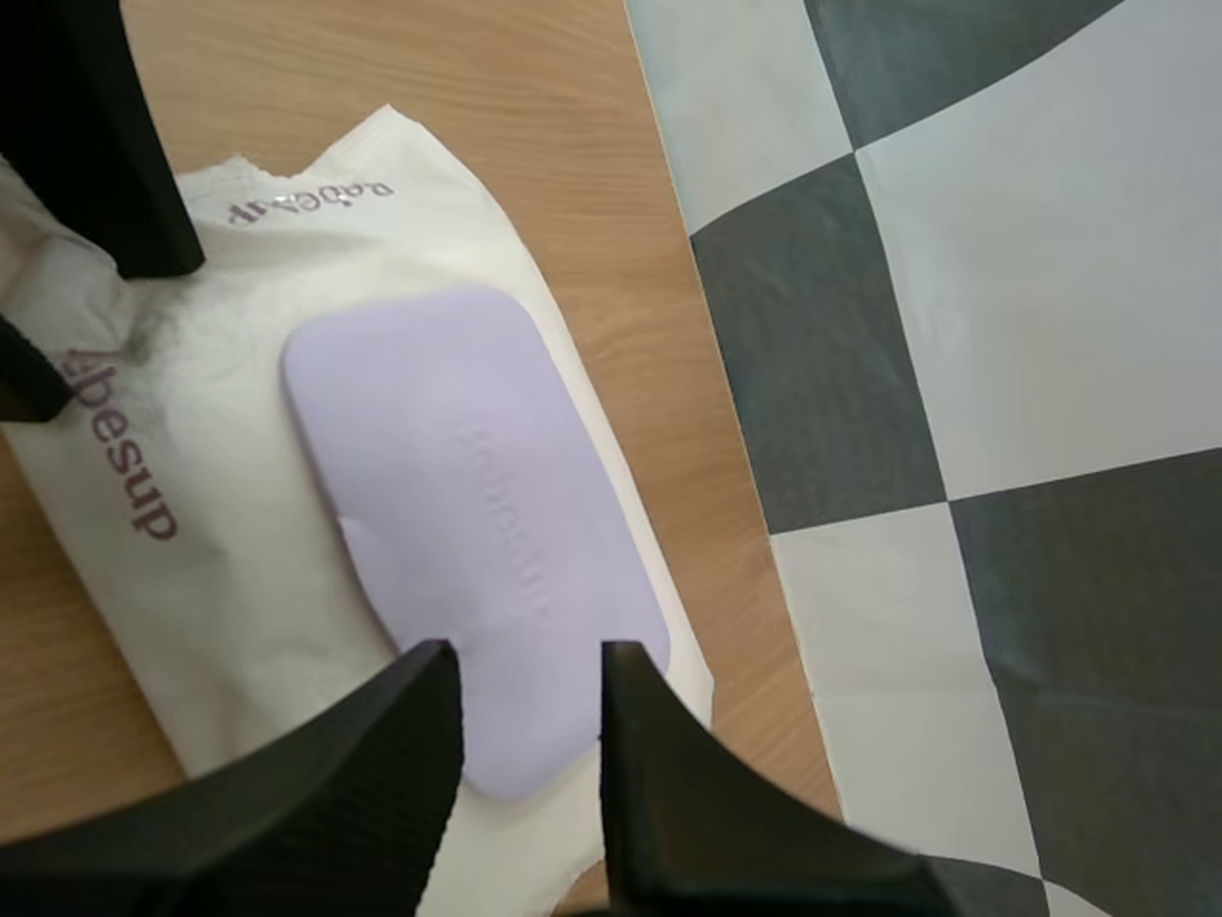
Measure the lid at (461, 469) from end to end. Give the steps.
True size: about 11.1 cm
Opposite edges: (394, 302), (576, 758)
Size in the image = sqrt((576 - 394)^2 + (758 - 302)^2) = 491 px
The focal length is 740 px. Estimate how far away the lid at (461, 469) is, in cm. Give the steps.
Depth = focal length * true size / size in the image = 740 * 11.1 / 491 = 16.7 cm
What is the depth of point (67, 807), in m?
0.163
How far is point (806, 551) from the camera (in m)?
0.348
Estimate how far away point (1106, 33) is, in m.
0.245
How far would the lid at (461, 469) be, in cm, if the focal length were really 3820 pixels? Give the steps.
Depth = focal length * true size / size in the image = 3820 * 11.1 / 491 = 86.4 cm
